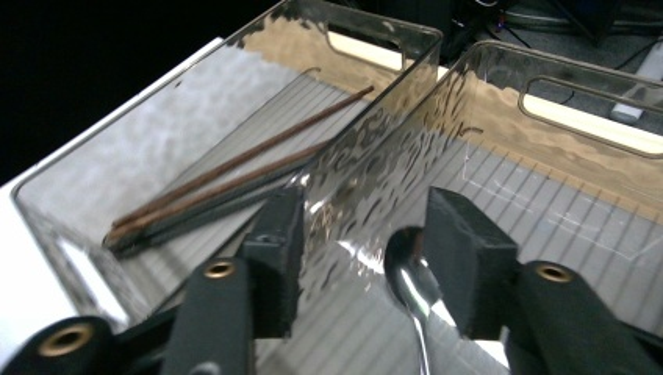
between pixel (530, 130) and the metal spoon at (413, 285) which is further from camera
pixel (530, 130)
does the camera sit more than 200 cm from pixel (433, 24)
no
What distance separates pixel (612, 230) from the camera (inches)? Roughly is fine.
approximately 8 in
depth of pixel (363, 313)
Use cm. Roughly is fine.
approximately 20 cm
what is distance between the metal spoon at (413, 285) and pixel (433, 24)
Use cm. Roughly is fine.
approximately 121 cm
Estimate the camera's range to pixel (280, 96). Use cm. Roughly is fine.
approximately 34 cm
